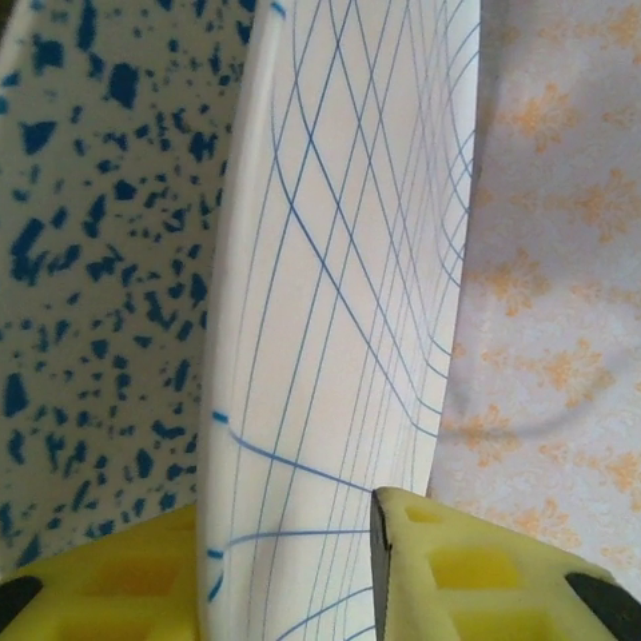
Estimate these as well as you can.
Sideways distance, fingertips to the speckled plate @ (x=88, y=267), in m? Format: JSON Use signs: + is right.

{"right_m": -0.039}

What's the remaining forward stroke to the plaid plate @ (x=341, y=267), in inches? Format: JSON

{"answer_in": 1.4}

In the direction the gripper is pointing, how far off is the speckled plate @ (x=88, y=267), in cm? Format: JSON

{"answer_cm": 1.6}

